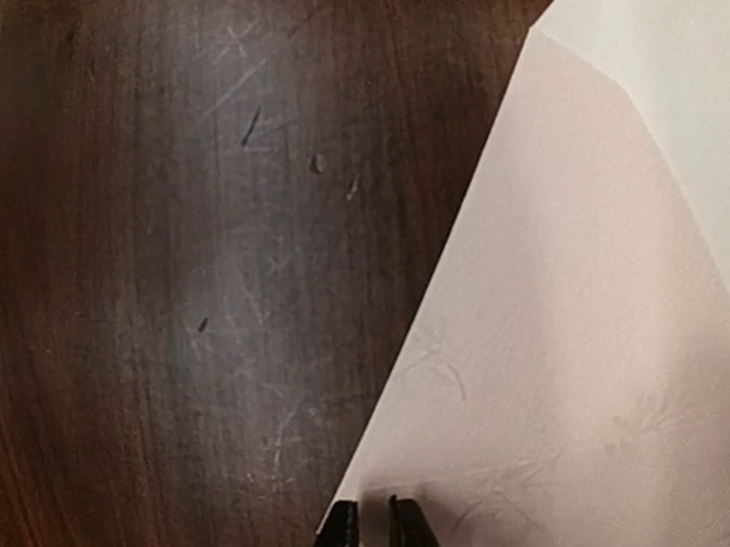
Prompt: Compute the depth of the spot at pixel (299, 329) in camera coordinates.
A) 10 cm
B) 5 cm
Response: A)

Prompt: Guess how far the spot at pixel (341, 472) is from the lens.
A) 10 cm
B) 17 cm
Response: A)

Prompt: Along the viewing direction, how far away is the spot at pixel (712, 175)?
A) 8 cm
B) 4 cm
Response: A)

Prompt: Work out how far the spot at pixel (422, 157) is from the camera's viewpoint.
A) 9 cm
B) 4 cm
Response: A)

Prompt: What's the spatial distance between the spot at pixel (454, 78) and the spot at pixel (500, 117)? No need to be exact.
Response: 1 cm

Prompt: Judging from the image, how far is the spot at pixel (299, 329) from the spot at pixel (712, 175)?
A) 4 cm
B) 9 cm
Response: B)

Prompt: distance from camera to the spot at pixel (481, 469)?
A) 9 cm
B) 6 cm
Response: A)

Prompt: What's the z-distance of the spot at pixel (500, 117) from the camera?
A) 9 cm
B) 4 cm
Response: A)

